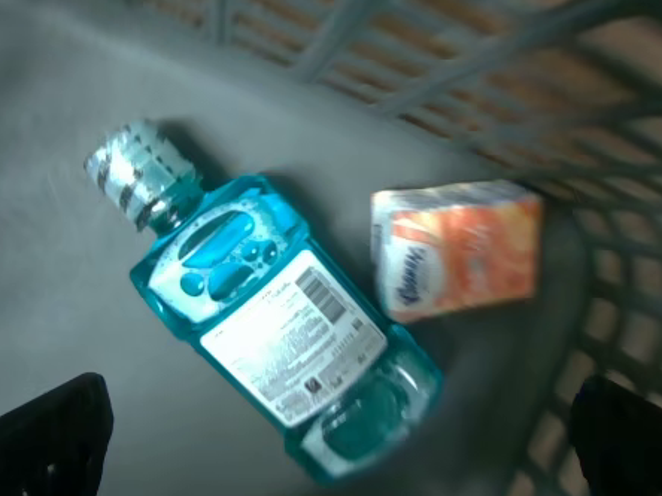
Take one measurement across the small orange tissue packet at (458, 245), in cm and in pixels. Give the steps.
Actual size ≈ 5.8 cm
Opposite edges: (452, 185), (465, 308)
Apparent size = √((465 − 452)² + (308 − 185)²) = 124 px
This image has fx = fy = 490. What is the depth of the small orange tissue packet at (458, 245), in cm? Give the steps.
Depth = focal length × actual size / apparent size = 490 × 5.8 / 124 = 22.9 cm
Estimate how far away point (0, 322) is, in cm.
20.9
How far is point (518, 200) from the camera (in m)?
0.220
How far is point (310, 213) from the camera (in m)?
0.228
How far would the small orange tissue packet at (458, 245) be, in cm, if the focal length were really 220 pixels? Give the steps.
Depth = focal length × actual size / apparent size = 220 × 5.8 / 124 = 10.3 cm
